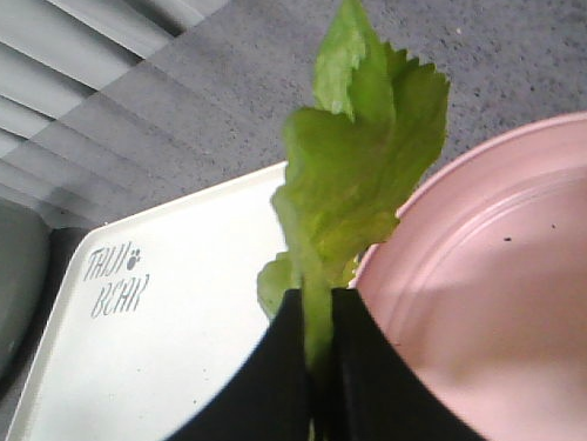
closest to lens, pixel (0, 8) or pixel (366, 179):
pixel (366, 179)
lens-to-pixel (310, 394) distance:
90 mm
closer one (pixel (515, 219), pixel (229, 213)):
pixel (515, 219)
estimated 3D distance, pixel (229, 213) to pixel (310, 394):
334 mm
